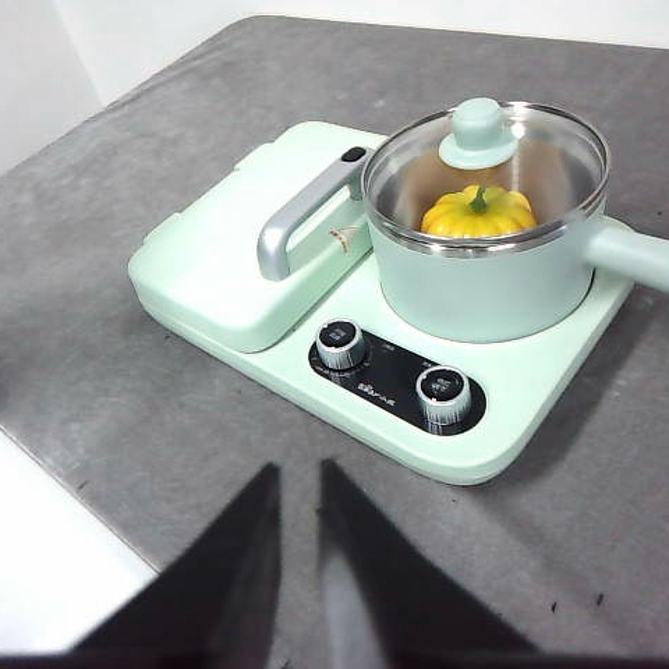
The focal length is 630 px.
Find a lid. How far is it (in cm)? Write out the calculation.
Pixel: (534, 149)
Endpoints: (478, 247), (493, 101)
Span in pixels = sqrt((493 - 478)^2 + (247 - 101)^2) = 147 px
Actual span ≈ 9.5 cm
Distance from the camera = focal length * actual span / span in pixels = 630 * 9.5 / 147 = 40.7 cm
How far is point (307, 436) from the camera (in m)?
0.480
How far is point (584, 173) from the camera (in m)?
0.415
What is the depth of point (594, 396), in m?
0.447
